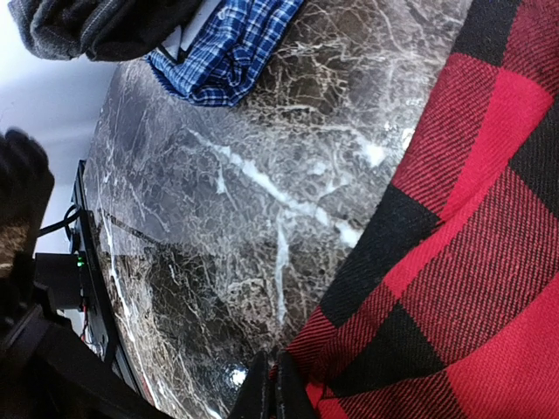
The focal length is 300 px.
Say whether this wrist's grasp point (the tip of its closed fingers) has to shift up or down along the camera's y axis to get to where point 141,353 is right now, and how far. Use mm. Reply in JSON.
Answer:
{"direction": "down", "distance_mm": 53}

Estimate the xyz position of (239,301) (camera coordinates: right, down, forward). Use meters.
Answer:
(-0.013, 0.037, 0.117)

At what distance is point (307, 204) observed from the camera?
98mm

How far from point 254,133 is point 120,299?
186 mm

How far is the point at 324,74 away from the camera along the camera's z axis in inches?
3.79

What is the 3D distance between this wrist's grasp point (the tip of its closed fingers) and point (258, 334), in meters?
0.016

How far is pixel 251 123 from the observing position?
0.120 m

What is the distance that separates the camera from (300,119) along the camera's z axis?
103 millimetres

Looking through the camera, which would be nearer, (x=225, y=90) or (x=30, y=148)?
(x=30, y=148)

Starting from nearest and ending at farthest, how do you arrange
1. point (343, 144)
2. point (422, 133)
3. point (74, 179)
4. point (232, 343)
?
point (422, 133), point (343, 144), point (232, 343), point (74, 179)

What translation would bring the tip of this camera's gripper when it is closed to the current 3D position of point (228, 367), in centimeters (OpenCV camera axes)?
(-2.0, 1.8, 2.5)

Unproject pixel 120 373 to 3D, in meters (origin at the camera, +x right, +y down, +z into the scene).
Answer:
(-0.141, 0.152, 0.226)

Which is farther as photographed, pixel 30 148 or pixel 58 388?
pixel 58 388

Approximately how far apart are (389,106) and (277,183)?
1.88 inches

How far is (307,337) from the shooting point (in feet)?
0.280

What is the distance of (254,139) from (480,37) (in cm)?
8.9

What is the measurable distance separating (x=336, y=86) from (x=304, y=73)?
0.056 feet

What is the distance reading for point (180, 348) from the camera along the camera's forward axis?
0.148 meters

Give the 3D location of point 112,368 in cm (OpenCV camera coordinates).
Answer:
(-16.0, 16.0, 24.2)

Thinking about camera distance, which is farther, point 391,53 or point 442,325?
point 391,53

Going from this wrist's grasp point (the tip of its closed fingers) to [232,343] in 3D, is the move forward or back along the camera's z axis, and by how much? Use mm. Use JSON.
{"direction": "forward", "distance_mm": 24}

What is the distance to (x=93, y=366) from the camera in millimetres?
83

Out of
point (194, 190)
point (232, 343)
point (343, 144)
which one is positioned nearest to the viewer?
point (343, 144)

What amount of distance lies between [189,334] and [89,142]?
15.61 inches

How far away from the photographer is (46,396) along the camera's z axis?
7.1 centimetres

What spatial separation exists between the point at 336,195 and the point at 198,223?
0.076 meters

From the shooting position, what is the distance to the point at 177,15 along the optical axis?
104 millimetres
